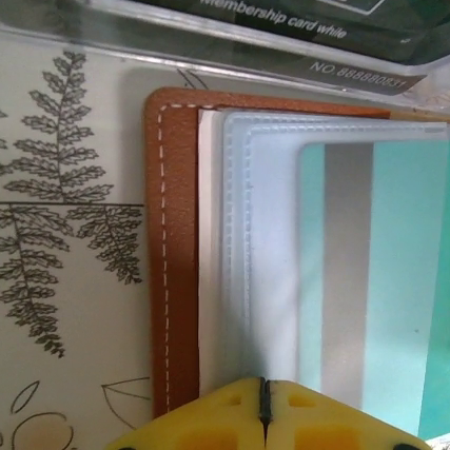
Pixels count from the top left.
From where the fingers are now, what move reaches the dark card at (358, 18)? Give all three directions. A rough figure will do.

right: 16 mm; up: 77 mm; forward: 14 mm

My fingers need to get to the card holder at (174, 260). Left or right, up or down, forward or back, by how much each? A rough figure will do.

left: 18 mm; up: 35 mm; forward: 2 mm

